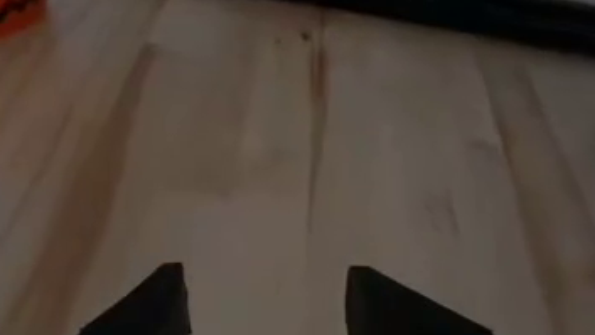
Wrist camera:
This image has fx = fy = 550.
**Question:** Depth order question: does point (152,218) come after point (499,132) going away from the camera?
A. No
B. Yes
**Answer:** A. No

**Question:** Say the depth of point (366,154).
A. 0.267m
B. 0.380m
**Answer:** B. 0.380m

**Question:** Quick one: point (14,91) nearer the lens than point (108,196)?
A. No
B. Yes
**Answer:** A. No

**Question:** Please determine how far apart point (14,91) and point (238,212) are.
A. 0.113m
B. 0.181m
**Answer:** B. 0.181m

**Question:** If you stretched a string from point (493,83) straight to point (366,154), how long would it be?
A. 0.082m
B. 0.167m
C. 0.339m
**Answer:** B. 0.167m

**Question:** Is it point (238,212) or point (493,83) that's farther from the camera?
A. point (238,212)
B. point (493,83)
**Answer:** B. point (493,83)

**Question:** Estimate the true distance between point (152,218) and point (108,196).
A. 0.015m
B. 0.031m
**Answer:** B. 0.031m

